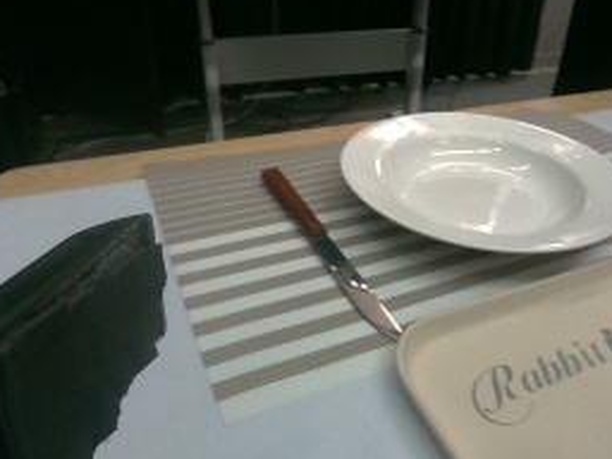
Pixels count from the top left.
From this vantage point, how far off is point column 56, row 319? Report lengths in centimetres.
6.7 cm
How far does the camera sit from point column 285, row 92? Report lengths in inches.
91.9 in
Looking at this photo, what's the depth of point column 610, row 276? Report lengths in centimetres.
31.2 cm
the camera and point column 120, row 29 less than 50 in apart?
No
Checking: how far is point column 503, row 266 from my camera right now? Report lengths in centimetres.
33.1 cm
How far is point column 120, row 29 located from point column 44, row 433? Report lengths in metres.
1.712 m
